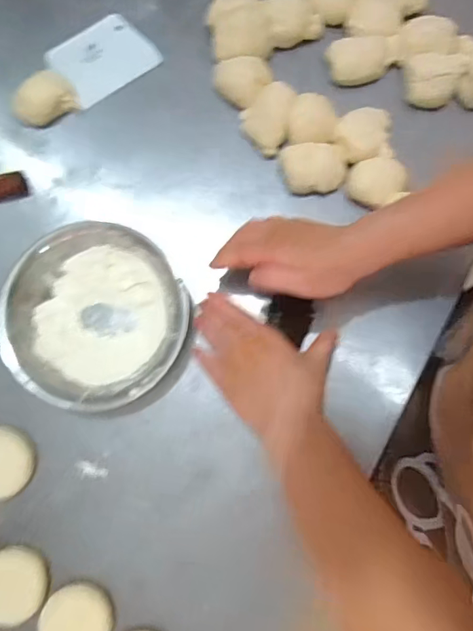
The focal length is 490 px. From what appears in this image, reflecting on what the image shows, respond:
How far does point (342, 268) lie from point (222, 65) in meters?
0.317

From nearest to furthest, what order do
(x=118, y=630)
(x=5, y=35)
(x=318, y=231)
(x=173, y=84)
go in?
(x=318, y=231) → (x=118, y=630) → (x=173, y=84) → (x=5, y=35)

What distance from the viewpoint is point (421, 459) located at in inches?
23.22

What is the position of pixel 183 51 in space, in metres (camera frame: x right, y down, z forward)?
(-0.066, -0.332, 0.591)

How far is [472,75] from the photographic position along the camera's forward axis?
1.824ft

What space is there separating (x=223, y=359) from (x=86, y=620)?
293 mm

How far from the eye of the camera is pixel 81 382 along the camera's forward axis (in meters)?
0.549

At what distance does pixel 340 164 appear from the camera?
54.8 centimetres

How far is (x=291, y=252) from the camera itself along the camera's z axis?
440 mm

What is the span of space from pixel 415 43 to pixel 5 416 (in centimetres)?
64.4

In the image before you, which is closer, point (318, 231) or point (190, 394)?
point (318, 231)

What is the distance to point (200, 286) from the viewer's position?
60.3 centimetres

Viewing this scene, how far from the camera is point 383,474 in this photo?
2.188 ft

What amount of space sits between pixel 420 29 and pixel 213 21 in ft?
0.822

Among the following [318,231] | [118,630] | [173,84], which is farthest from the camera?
[173,84]

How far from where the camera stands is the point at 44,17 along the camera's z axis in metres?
0.658

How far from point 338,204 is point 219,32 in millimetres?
253

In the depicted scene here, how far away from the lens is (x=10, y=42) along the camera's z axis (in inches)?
26.47

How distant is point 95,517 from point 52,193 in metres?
0.368

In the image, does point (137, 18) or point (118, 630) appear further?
point (137, 18)

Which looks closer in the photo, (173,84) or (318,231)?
(318,231)

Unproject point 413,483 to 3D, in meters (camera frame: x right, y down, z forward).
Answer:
(0.203, 0.190, 0.588)

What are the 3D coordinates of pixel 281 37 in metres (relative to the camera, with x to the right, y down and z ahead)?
(0.056, -0.344, 0.581)
